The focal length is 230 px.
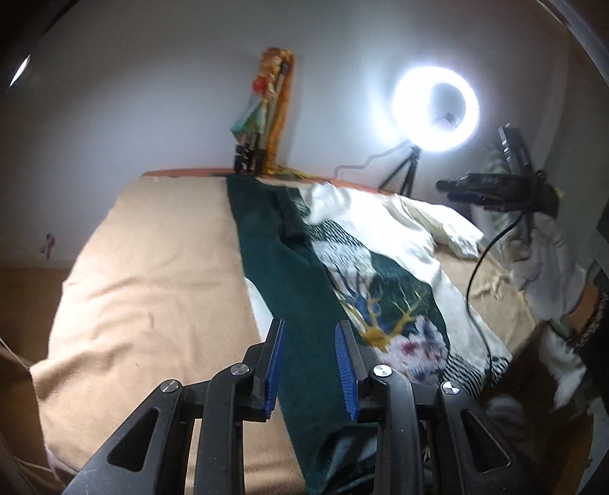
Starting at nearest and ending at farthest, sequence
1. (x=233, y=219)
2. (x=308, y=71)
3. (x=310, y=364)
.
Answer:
(x=310, y=364) < (x=233, y=219) < (x=308, y=71)

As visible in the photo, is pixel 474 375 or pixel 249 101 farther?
pixel 249 101

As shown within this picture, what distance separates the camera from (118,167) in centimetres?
41.8

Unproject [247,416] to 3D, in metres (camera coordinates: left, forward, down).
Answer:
(0.019, 0.062, 0.051)

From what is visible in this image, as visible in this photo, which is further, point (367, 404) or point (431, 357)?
point (431, 357)

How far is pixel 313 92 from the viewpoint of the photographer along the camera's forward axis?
1.534 ft

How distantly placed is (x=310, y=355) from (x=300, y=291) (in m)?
0.082

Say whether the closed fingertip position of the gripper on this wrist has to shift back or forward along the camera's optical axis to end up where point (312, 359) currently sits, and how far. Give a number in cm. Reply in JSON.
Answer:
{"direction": "forward", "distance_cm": 8.2}

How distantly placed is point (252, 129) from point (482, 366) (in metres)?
0.618

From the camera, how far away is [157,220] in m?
0.308

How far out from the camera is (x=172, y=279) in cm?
23.7

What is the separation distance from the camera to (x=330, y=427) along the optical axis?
163 millimetres

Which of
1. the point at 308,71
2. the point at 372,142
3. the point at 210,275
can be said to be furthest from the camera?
the point at 372,142

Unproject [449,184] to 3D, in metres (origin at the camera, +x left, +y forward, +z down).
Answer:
(-0.198, 0.264, -0.105)

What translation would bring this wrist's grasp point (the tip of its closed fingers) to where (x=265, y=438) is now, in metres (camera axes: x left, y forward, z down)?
(0.032, 0.012, 0.106)

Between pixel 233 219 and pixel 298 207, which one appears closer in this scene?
pixel 233 219

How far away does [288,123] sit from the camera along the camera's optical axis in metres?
0.513

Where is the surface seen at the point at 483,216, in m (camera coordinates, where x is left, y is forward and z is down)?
(-0.769, 0.777, -0.190)

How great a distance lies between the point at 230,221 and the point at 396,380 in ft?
1.111

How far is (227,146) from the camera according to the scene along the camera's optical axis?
0.503m

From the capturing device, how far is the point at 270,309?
24.5 centimetres

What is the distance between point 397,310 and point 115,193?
71.1cm

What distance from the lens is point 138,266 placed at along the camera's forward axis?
0.767 ft

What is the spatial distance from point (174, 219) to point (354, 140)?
51.3 centimetres

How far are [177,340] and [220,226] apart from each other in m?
0.196

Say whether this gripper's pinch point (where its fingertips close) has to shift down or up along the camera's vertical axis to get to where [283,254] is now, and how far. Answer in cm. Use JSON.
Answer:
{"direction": "up", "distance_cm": 4.3}

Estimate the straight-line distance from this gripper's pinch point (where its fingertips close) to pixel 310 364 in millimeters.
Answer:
101
